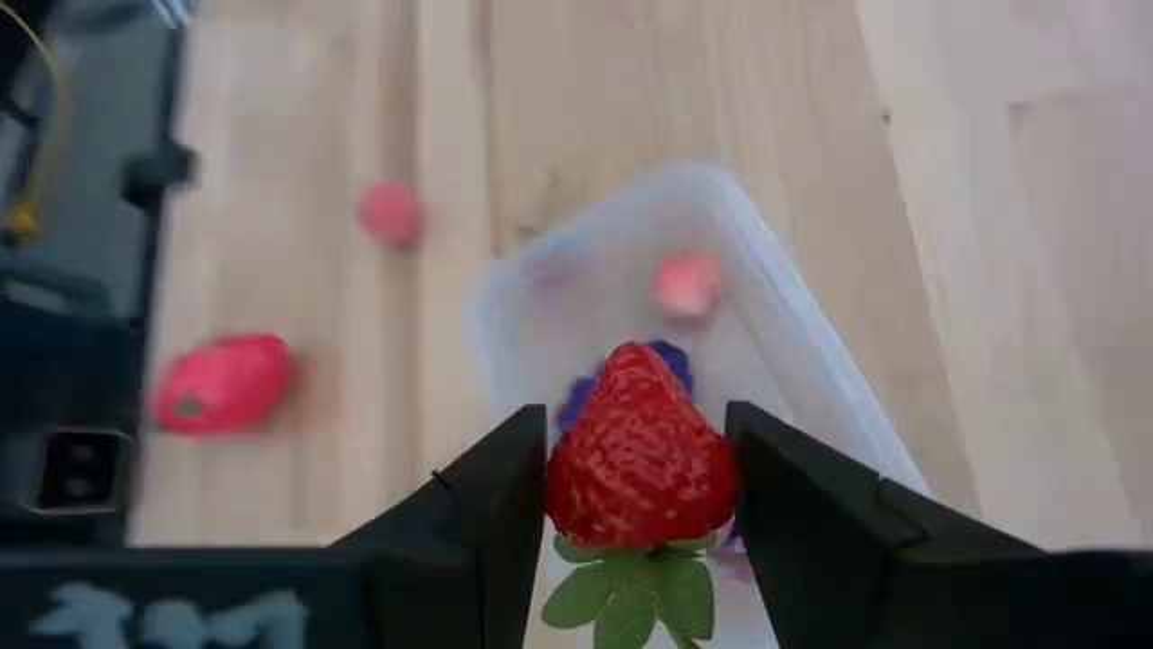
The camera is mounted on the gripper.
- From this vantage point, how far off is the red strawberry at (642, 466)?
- 3.5 inches
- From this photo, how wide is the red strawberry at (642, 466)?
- 1.2 inches
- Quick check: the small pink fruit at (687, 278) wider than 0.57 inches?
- yes
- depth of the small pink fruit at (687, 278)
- 9.4 inches
